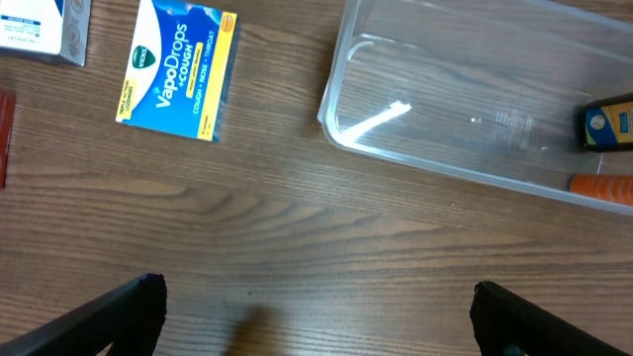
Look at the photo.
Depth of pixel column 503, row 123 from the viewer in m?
0.328 meters
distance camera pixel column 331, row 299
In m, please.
0.316 meters
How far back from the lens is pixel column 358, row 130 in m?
0.314 meters
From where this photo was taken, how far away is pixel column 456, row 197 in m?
0.326 meters
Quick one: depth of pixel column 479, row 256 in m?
0.330 meters
